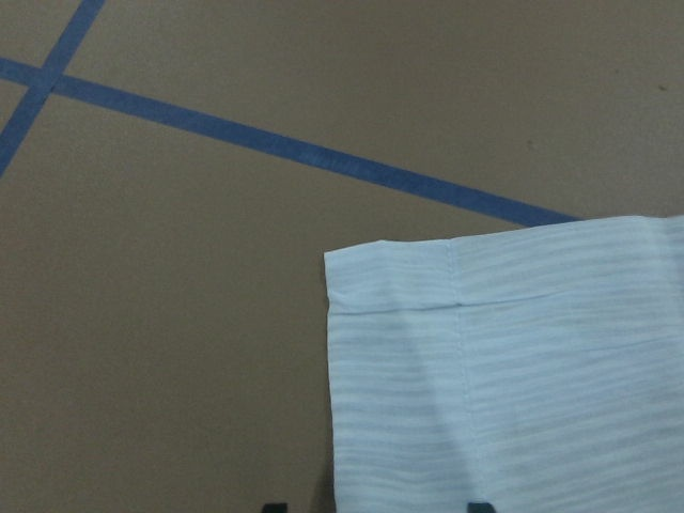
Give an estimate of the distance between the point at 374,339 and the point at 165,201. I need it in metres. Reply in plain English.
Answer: The real-world distance between the point at 374,339 and the point at 165,201 is approximately 0.098m.
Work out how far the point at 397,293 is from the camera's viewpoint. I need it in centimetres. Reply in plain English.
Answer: The point at 397,293 appears at a camera distance of 18.5cm.
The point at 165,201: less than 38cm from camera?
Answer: Yep.
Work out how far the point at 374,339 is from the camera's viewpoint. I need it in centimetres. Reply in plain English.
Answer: From the lens, the point at 374,339 is about 18.0cm away.
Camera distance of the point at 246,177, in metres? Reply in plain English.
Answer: The camera sees the point at 246,177 at a depth of 0.201m.
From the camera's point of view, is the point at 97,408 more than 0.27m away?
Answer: Nope.
